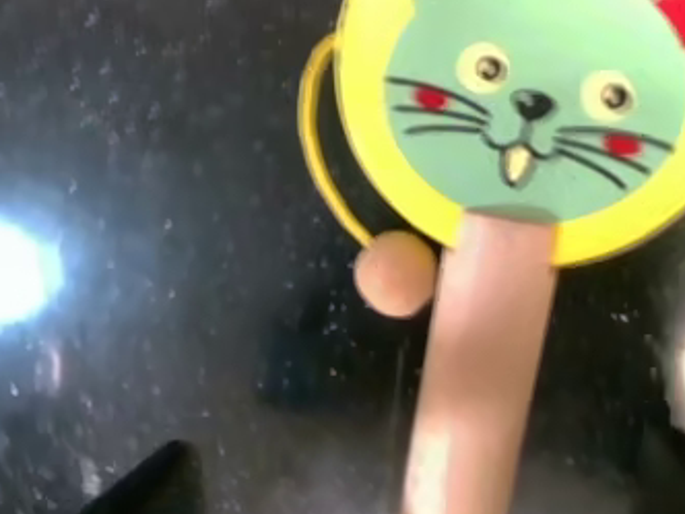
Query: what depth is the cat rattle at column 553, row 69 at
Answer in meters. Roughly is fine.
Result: 0.08 m
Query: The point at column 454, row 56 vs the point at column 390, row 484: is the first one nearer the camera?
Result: yes
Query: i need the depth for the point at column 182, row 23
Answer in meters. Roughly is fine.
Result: 0.10 m
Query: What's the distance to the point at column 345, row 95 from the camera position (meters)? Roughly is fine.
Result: 0.09 m
